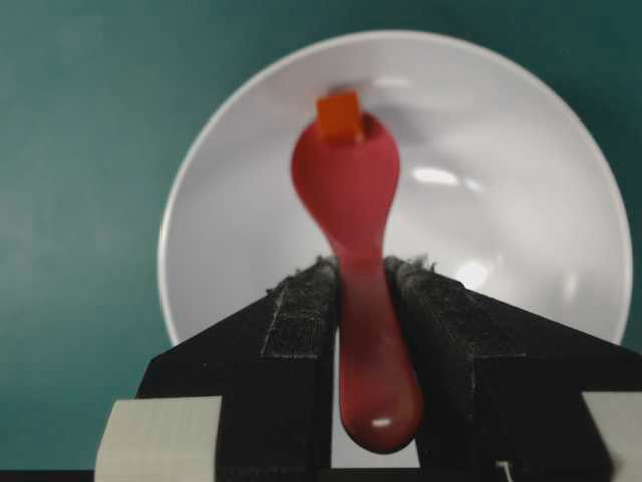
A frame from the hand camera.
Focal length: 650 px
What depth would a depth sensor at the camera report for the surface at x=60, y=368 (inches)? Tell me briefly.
Roughly 12.4 in from the viewpoint.

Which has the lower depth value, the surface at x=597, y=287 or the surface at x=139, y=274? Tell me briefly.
The surface at x=597, y=287, it seems.

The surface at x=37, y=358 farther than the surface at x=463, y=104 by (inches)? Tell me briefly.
Something like 3.1 in.

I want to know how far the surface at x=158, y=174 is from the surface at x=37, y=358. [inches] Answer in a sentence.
That's roughly 4.3 in.

